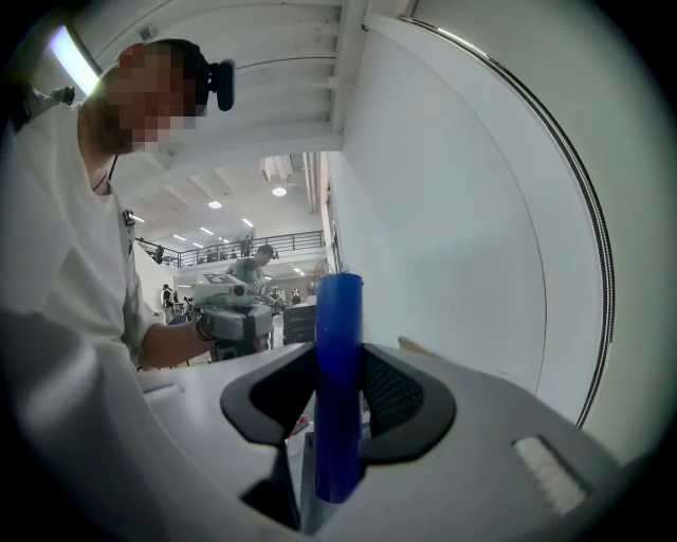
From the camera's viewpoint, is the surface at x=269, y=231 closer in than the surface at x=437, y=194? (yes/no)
No
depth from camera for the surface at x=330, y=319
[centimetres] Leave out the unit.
9.4
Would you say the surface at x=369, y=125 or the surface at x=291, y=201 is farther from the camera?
surface at x=291, y=201
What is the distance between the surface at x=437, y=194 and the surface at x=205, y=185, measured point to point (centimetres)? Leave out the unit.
761.6
